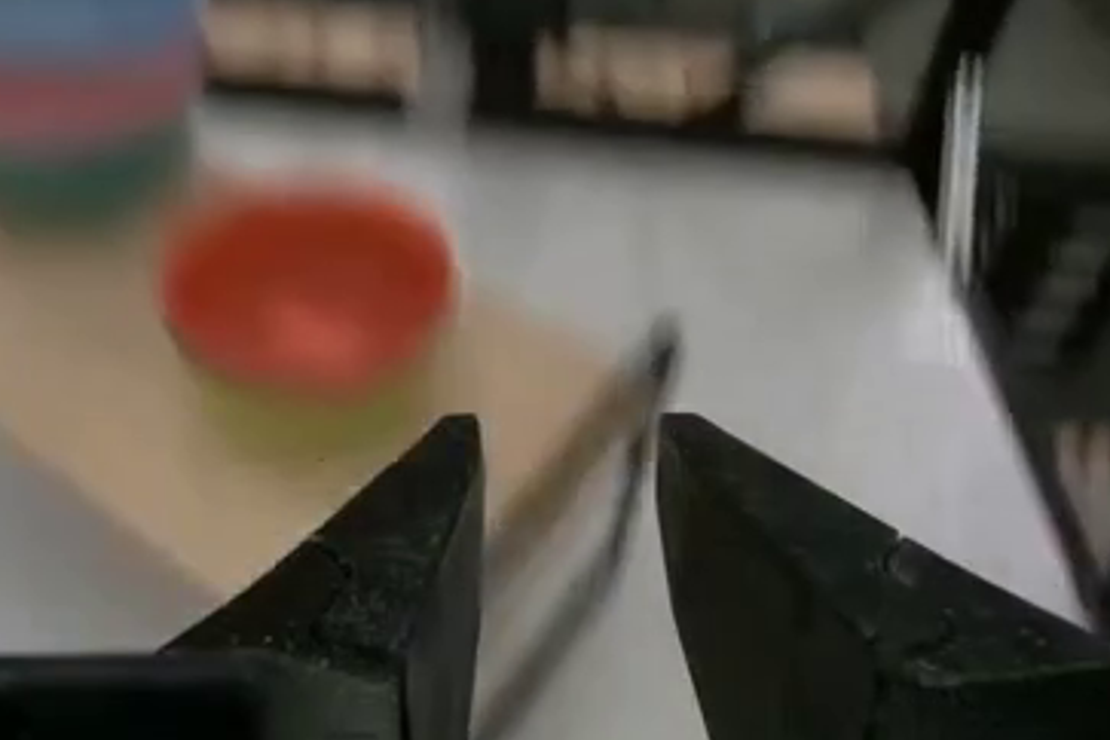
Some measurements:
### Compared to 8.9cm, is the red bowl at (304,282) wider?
Yes.

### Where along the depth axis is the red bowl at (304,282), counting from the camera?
Approx. 42.9cm.

